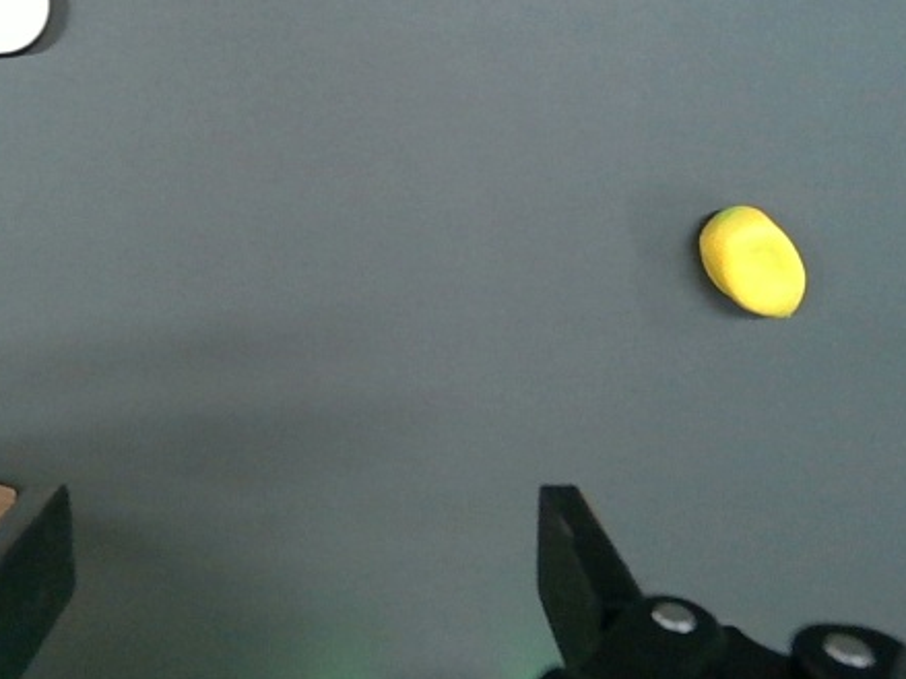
Which vertical edge of the frame is the closest one to the lemon, right or left?
=> right
Does the lemon come before or after the image centre in a right-to-left scan?
=> before
